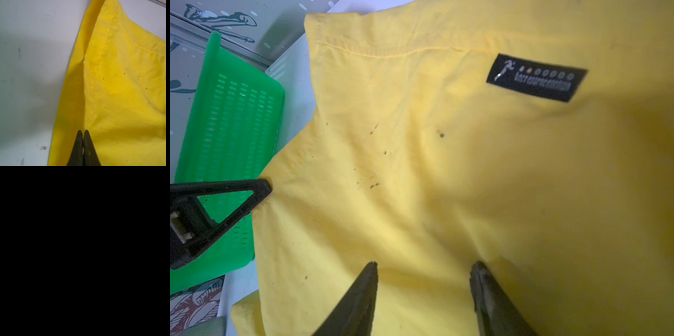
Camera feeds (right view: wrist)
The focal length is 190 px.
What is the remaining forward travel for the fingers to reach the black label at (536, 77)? 37 mm.
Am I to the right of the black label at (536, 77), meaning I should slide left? nope
